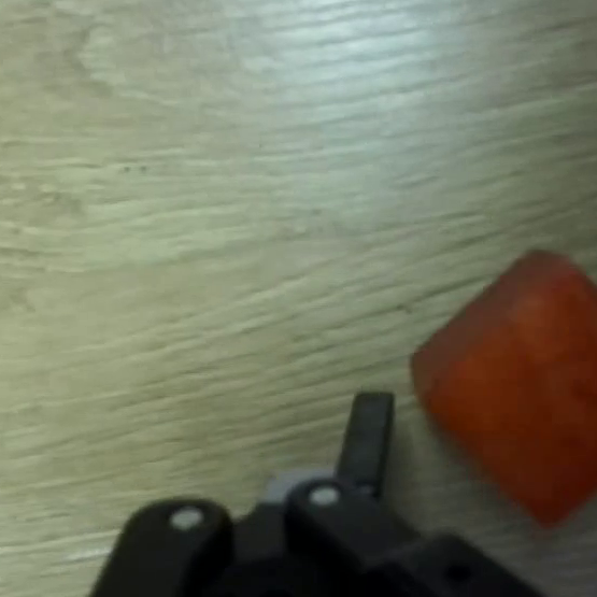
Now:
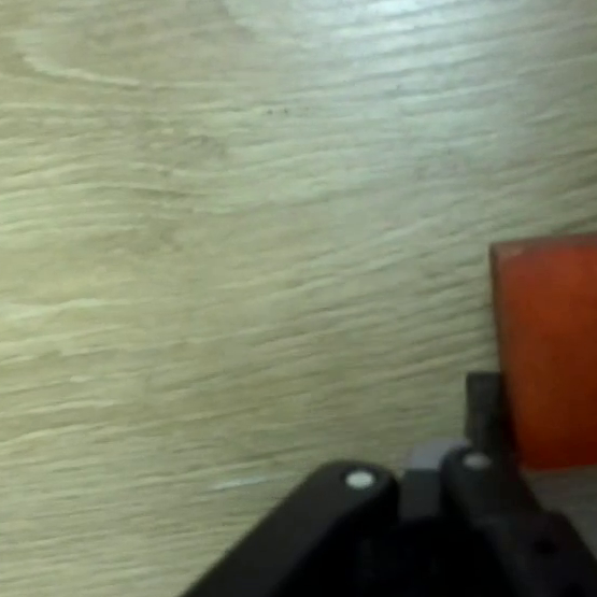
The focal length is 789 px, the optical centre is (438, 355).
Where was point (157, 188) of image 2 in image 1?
[7, 246]
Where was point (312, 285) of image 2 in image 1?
[173, 348]
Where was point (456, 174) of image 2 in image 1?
[323, 236]
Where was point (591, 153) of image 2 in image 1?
[460, 216]
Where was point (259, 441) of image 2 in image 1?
[120, 509]
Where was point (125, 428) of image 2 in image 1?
out of view
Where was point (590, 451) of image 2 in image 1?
moved
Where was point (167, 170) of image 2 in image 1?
[17, 227]
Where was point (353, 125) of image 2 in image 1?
[214, 184]
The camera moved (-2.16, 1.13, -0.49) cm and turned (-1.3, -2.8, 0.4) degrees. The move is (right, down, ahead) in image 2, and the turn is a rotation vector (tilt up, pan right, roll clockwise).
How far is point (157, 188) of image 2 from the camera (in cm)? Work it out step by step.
Same point in image 1: (7, 246)
Lens distortion: small
Corrected for the turn = (7, 246) rotated by (1.3, 2.8, -0.4) degrees = (54, 233)
Shift in x = 54 - 157 = -103 px
Pixels from centre = 54 - 438 = -384 px
Depth = (focal length * move right - pixels from centre * move ahead) / shift = (789 * (-2.16) - (-384) * (-0.49)) / (-103) = (-1704.24 - 188.16) / (-103) = -1892.4 / (-103) = 18.4 cm
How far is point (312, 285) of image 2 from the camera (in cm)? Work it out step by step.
Same point in image 1: (173, 348)
Lens distortion: small
Corrected for the turn = (173, 348) rotated by (1.3, 2.8, -0.4) degrees = (215, 332)
Shift in x = 215 - 312 = -97 px
Pixels from centre = 215 - 438 = -223 px
Depth = (focal length * move right - pixels from centre * move ahead) / shift = (789 * (-2.16) - (-223) * (-0.49)) / (-97) = (-1704.24 - 109.27) / (-97) = -1813.51 / (-97) = 18.7 cm
